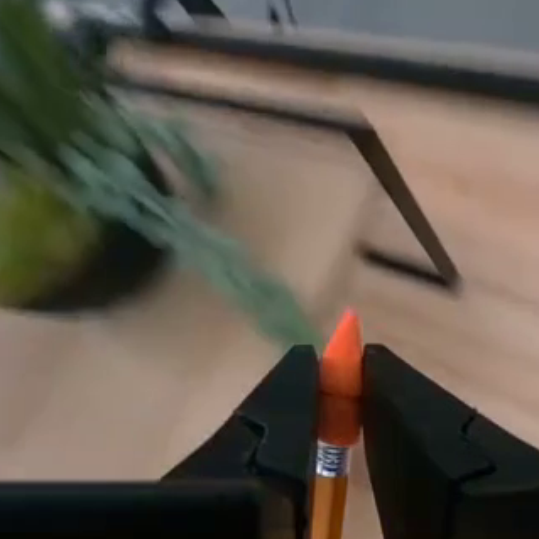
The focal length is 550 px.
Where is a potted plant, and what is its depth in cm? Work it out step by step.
Pixel: (27, 201)
Edge pixels: (10, 305), (181, 134)
Apparent size = sqrt((181 - 10)^2 + (305 - 134)^2) = 242 px
Real size: about 9.8 cm
Depth = focal length * real size / apparent size = 550 * 9.8 / 242 = 22.3 cm
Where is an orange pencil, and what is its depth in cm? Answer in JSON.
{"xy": [342, 355], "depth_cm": 10.4}
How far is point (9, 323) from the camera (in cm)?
32.7
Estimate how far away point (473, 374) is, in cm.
33.0
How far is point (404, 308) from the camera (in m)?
0.366
